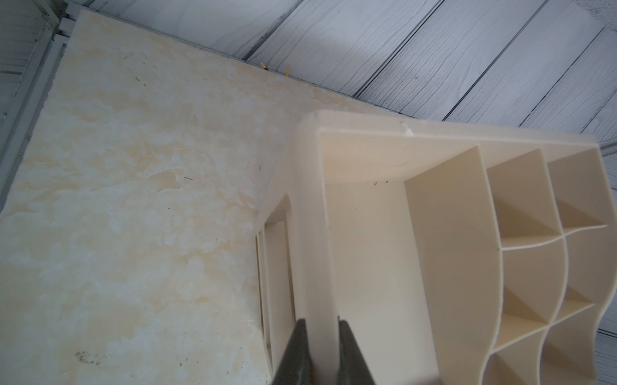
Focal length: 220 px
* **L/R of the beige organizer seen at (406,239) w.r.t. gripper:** Right
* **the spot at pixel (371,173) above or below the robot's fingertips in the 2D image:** Above
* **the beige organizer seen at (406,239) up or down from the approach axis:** Down
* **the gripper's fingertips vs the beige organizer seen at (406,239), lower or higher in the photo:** Lower
